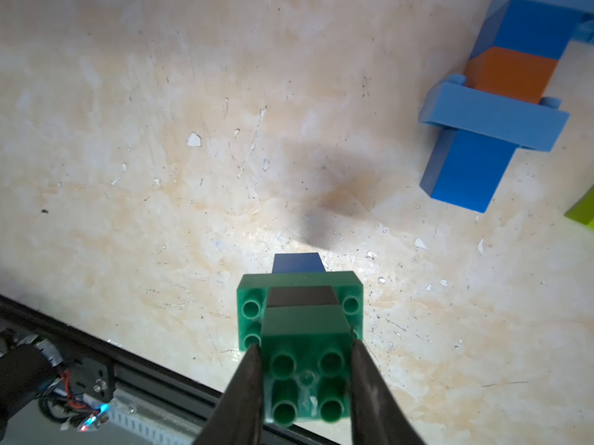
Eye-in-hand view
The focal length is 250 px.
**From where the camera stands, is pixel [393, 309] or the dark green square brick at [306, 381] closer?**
Going with the dark green square brick at [306, 381].

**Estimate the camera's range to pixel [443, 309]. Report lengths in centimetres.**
Maybe 20.2 cm.

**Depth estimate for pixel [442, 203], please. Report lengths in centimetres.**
Maybe 17.8 cm.

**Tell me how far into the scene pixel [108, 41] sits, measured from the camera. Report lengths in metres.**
Depth: 0.203 m.

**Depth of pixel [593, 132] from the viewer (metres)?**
Maybe 0.145 m.

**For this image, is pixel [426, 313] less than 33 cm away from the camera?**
Yes

